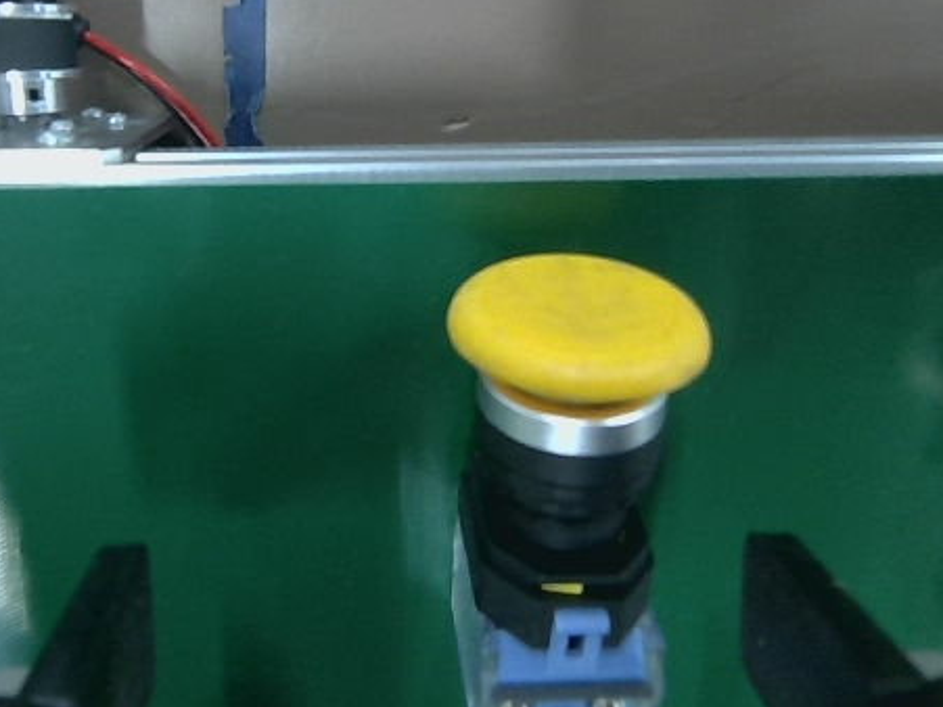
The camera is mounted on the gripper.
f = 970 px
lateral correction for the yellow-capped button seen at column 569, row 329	right
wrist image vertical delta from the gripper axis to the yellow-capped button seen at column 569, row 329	4.1 centimetres up
